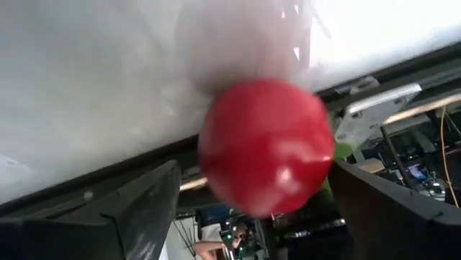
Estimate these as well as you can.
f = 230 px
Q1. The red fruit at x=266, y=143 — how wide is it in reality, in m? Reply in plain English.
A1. To fit around the red fruit at x=266, y=143, the fingers should spread 0.062 m.

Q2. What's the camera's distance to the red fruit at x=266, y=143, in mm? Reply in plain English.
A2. From where the picture was taken, the red fruit at x=266, y=143 is about 95 mm away.

